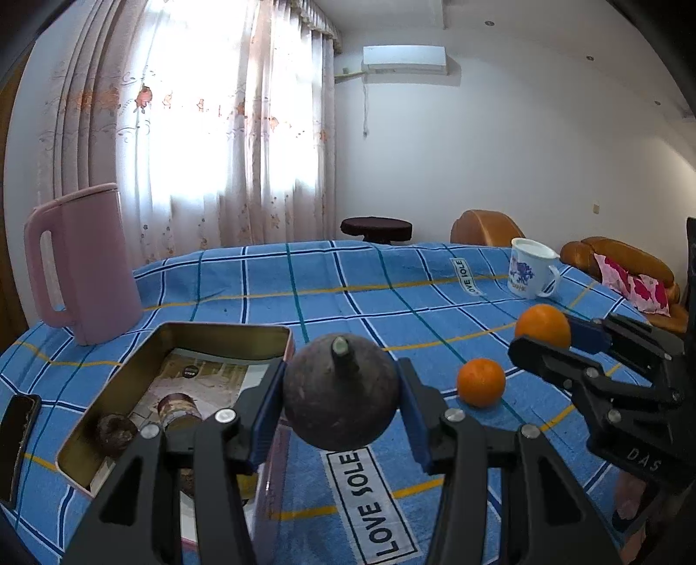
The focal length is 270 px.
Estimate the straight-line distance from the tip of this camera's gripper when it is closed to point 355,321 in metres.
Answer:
0.21

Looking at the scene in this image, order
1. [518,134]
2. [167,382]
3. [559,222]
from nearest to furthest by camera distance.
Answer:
1. [167,382]
2. [518,134]
3. [559,222]

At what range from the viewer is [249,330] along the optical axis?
0.785 feet

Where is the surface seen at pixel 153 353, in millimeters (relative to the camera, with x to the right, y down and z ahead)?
(-189, 57, 217)

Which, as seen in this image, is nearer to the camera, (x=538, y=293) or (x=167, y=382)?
(x=167, y=382)

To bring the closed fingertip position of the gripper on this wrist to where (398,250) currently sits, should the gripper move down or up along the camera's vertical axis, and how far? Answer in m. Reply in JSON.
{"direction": "up", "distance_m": 0.119}

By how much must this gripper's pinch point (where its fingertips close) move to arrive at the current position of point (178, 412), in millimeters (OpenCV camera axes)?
(-114, 47, 20)

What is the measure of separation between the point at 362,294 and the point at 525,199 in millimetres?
2529

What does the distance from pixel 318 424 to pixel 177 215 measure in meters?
1.25

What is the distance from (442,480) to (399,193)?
8.406 feet

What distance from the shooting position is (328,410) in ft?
0.28

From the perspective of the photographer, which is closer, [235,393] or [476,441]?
[476,441]

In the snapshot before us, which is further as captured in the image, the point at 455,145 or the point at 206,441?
the point at 455,145

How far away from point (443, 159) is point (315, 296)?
2.37m

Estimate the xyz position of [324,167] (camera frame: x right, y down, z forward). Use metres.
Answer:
(-0.144, -1.173, 2.190)

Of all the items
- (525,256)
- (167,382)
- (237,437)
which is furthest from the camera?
(525,256)

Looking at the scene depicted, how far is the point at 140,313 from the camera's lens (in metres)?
0.33

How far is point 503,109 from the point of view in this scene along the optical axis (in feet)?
5.56

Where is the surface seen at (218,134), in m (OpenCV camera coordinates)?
(-0.623, -0.833, 1.073)

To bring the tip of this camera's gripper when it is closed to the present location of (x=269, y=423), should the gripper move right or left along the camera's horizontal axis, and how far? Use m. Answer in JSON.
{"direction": "left", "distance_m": 0.025}

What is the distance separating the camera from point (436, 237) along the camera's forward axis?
7.942ft

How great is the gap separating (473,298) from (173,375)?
1.461 ft

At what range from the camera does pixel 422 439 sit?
0.237ft

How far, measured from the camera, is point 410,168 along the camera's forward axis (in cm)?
226.3

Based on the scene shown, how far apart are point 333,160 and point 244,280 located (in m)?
2.22

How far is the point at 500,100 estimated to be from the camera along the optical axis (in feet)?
5.48

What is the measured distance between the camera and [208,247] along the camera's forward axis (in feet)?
3.91
